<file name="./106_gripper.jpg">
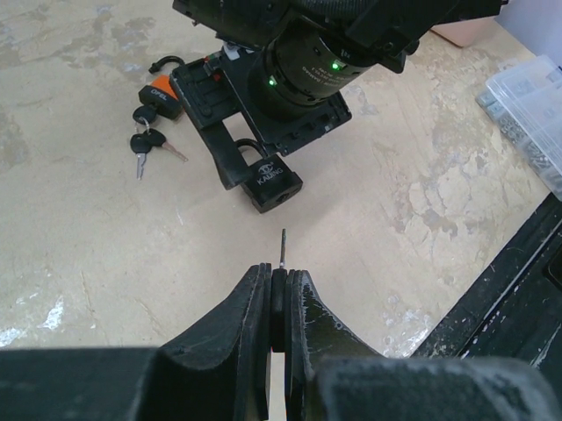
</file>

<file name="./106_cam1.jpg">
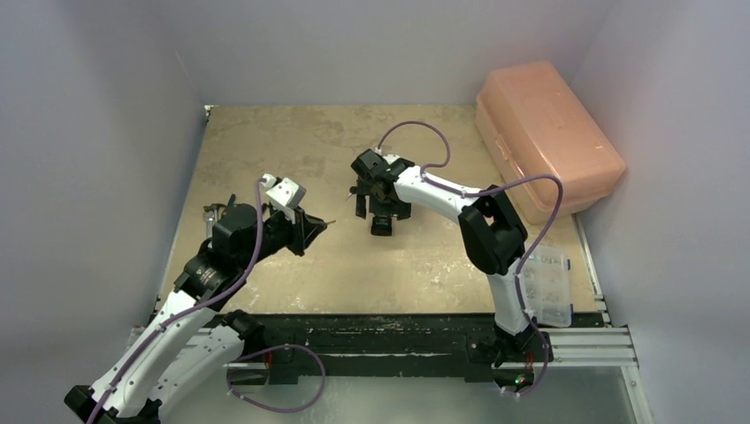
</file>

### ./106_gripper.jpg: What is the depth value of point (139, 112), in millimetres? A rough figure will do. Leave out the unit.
426

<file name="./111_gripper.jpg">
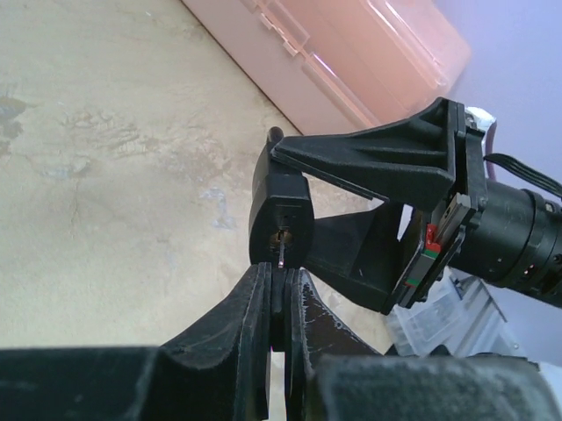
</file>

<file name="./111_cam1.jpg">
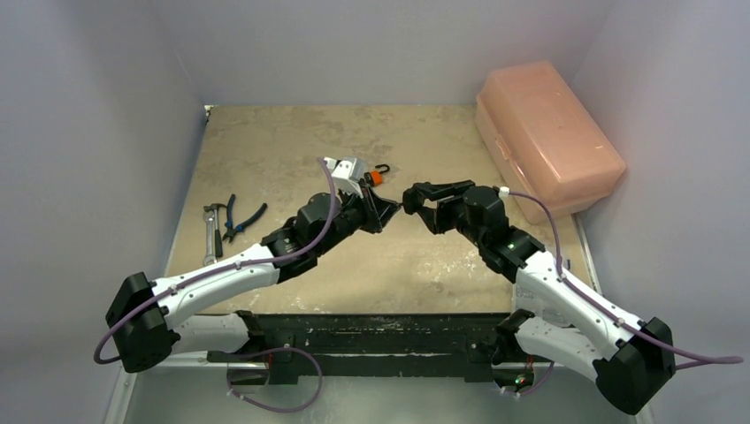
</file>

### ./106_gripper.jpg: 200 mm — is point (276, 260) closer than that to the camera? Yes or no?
no

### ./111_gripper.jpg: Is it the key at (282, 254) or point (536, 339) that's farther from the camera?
point (536, 339)

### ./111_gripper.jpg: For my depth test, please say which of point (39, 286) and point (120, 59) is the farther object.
point (120, 59)

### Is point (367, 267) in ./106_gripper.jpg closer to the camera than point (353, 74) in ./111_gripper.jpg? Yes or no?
yes

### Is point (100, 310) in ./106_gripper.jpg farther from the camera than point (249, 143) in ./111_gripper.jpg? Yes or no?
no

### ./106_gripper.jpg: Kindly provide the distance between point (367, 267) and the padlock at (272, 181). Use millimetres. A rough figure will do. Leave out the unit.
141

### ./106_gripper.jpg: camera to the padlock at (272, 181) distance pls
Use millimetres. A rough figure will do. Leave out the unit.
409

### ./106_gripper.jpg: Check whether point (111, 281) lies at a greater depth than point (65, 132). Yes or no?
no

